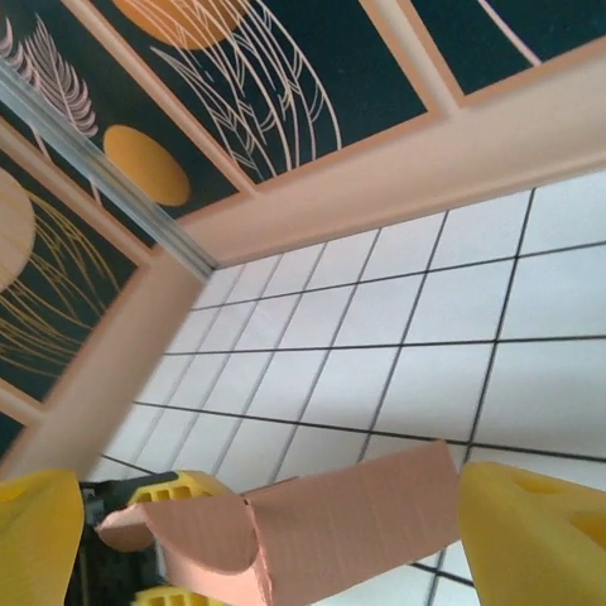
- How far ahead of the fingertips is the salmon-pink paper box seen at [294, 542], measured along the gripper's pointing direction?
- 5.6 centimeters
- Tell me if the salmon-pink paper box is further right than the fingers. Write 1 for yes and 0 for no.
- 1
- Give the vertical distance between the gripper's pointing direction and the salmon-pink paper box in the hand-mounted camera view.
- 8.5 centimeters down
